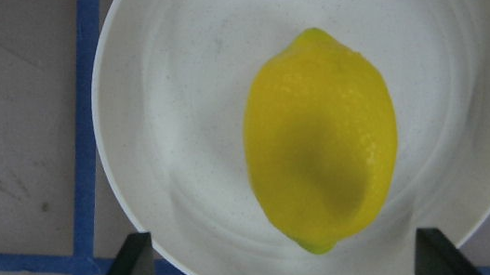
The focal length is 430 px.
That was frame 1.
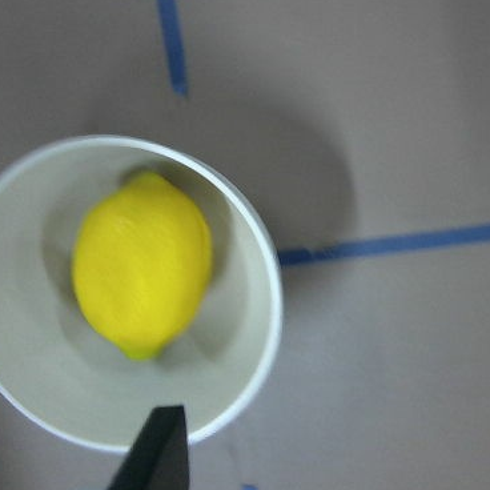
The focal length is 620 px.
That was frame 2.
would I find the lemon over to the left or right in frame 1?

right

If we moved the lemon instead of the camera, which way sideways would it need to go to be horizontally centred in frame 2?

right

